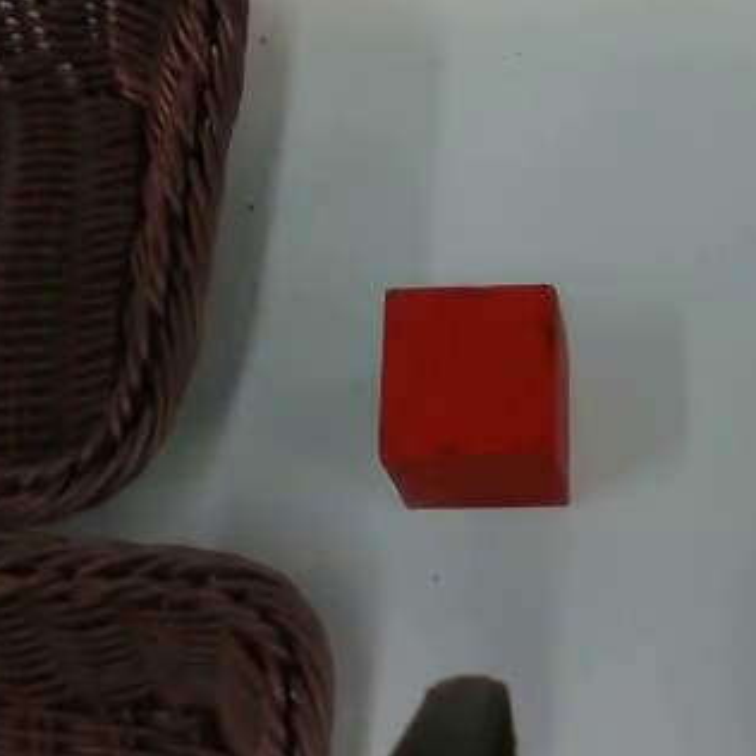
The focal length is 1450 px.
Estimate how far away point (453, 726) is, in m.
0.10
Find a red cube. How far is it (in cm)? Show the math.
Position in the image: (477, 393)
Opposite edges: (473, 288), (473, 508)
Span in pixels = 508 - 288 = 220 px
True span: about 6.5 cm
Depth = focal length * true span / span in pixels = 1450 * 6.5 / 220 = 42.8 cm
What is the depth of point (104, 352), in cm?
43.9
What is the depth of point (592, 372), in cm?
44.4
